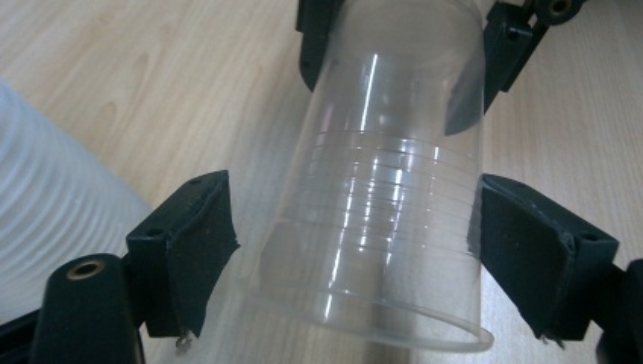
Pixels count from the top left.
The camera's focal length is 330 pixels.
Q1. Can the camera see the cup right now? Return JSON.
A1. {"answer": true}

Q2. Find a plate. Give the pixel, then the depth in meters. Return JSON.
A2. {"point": null, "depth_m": null}

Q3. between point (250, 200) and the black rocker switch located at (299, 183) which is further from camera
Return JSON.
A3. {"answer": null}

